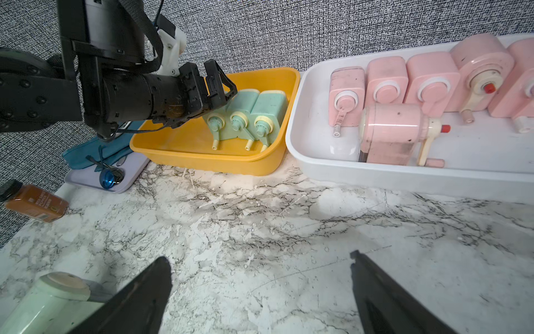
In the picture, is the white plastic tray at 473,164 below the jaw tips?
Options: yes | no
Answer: no
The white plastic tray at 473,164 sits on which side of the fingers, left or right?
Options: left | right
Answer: right
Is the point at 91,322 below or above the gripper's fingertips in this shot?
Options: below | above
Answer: below
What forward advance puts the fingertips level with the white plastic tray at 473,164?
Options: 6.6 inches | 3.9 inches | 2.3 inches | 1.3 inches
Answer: 6.6 inches
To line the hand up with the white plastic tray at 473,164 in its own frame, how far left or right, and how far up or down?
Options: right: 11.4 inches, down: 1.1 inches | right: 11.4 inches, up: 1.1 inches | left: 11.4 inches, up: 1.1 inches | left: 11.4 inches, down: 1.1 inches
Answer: right: 11.4 inches, down: 1.1 inches
